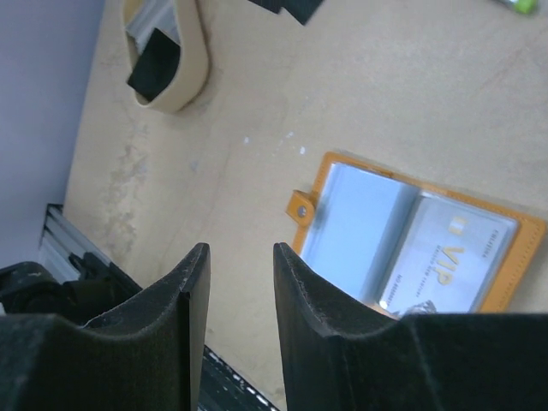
What about the card holder at (365, 280), within 20 cm of the jaw tips? (yes/no) yes
How far should you strafe to line up with the oval tan dish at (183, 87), in cm? left: 6.6
Advance the TCP 20 cm along its approach direction: would it remain short of the oval tan dish? (yes/no) yes
